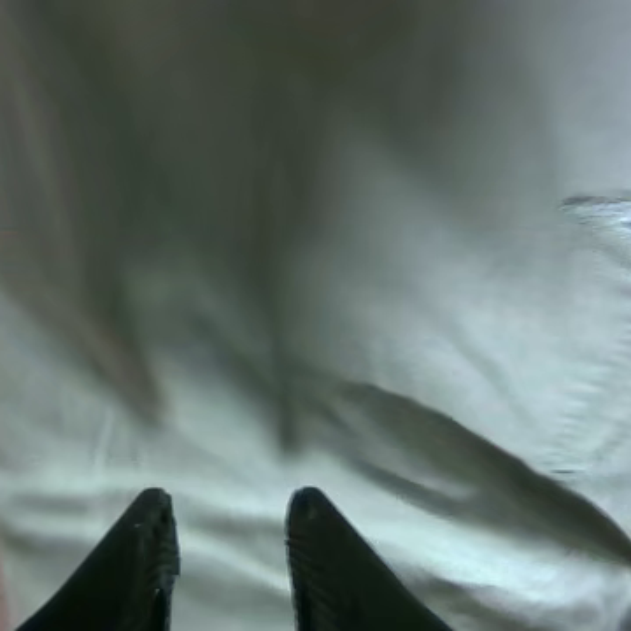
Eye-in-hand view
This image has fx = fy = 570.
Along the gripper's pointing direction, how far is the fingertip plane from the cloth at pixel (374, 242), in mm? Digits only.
70

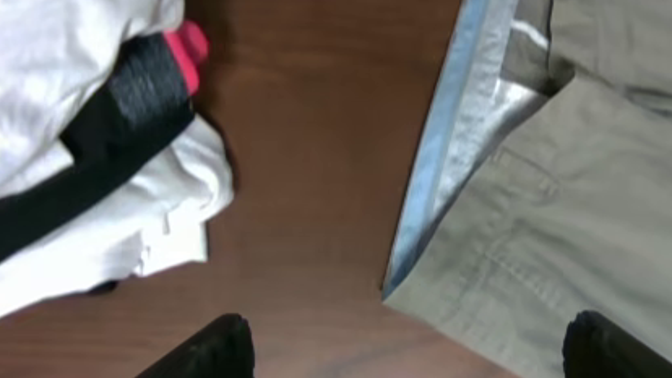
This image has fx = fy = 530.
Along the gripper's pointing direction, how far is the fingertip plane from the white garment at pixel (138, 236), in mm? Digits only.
184

